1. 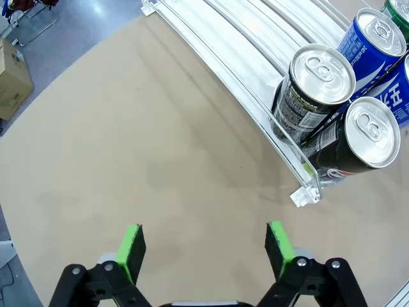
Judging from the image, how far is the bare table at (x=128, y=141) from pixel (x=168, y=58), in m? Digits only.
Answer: 0.127
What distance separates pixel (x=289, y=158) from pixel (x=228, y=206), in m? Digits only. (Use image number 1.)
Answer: 0.088
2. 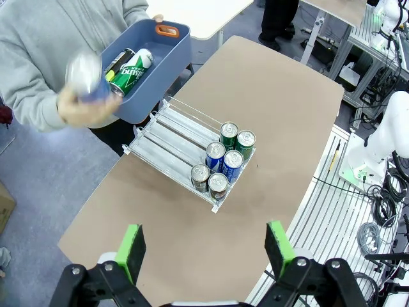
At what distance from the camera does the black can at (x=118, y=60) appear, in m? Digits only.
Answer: 0.537
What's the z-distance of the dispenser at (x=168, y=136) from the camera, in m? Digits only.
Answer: 0.792
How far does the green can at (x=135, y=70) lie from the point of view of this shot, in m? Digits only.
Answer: 0.530
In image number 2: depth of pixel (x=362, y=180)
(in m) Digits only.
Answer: 0.828
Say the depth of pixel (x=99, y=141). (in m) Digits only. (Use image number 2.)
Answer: 1.813
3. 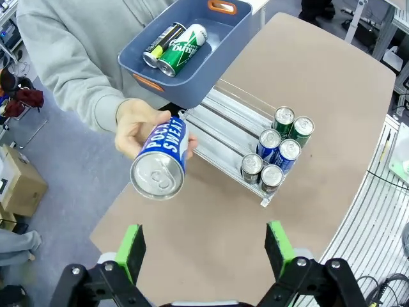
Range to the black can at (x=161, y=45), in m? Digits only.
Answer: 0.465
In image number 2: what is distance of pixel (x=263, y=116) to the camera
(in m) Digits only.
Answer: 0.825
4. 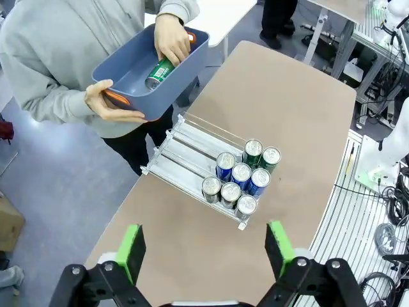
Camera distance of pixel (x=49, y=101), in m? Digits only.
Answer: 0.501
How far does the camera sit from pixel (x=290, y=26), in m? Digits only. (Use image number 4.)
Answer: 2.252
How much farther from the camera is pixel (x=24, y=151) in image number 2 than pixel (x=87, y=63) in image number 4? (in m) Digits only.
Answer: 1.262
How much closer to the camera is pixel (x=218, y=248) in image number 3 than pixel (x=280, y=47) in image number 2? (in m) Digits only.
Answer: 1.692
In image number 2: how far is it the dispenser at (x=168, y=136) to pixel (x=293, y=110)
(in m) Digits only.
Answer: 0.485
